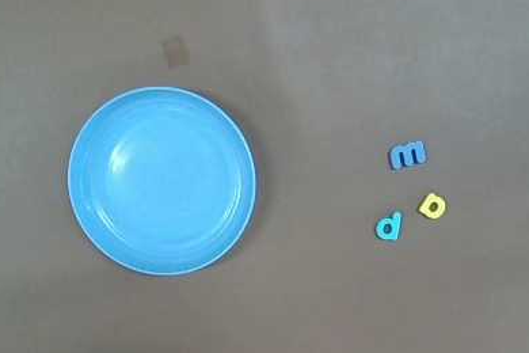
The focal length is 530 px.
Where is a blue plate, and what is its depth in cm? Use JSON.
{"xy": [162, 178], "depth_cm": 56.7}
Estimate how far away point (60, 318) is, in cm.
60.0
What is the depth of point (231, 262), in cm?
59.3
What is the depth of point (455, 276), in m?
0.601
